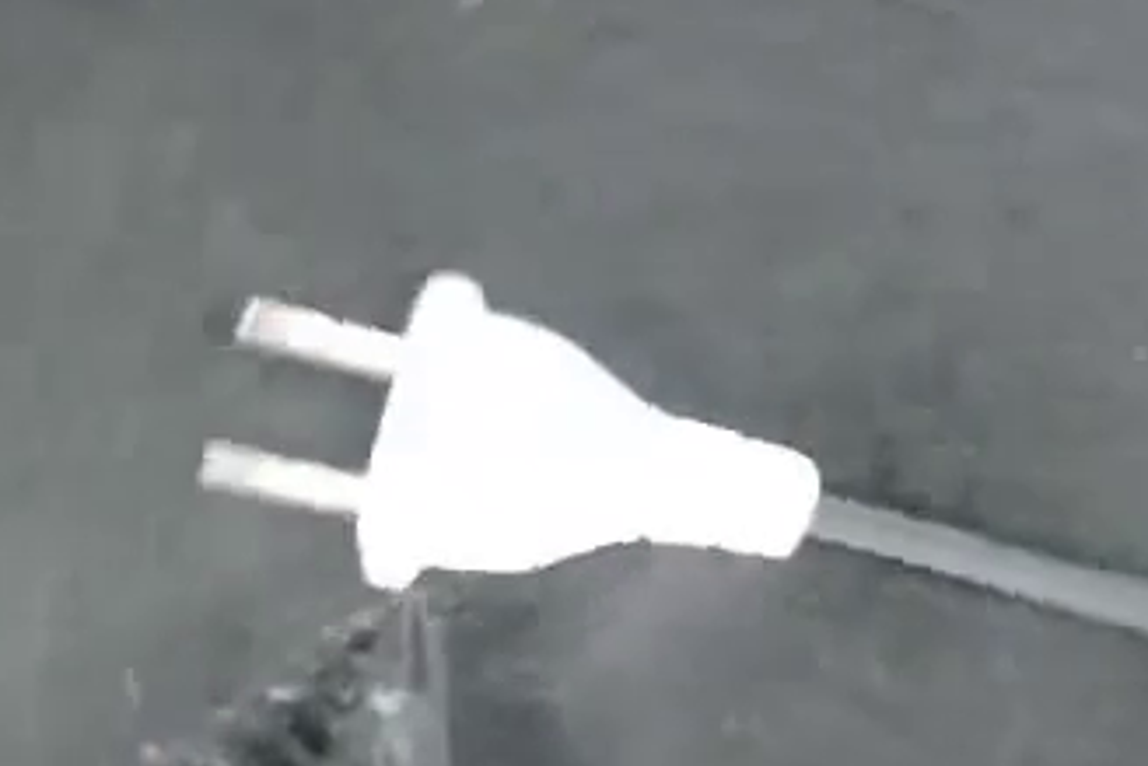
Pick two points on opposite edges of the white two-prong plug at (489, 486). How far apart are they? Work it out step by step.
Real span ≈ 2.4 cm
Endpoints: (447, 568), (568, 339)
Span in pixels = √((568 − 447)² + (568 − 339)²) = 259 px
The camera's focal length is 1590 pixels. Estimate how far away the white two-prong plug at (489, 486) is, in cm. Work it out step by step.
Distance from the camera = focal length × real span / span in pixels = 1590 × 2.4 / 259 = 14.7 cm
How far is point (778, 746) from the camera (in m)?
0.164
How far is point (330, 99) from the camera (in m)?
0.127
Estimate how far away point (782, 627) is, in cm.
15.8
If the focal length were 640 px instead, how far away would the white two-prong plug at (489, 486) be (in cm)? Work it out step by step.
Distance from the camera = focal length × real span / span in pixels = 640 × 2.4 / 259 = 5.9 cm
